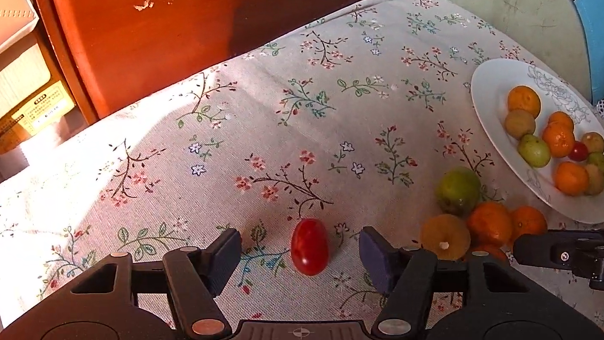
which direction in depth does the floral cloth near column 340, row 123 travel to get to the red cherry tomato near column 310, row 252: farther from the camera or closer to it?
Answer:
closer
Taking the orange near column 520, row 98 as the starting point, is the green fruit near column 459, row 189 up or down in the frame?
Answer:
down
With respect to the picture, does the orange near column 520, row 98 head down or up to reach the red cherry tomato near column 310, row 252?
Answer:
down
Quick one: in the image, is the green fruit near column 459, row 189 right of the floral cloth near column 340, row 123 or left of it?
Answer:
right
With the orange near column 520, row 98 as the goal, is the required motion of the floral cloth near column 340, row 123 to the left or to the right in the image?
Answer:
right
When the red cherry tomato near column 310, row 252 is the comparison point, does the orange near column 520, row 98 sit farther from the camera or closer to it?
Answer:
farther
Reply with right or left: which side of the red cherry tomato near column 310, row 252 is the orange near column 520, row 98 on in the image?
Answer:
right
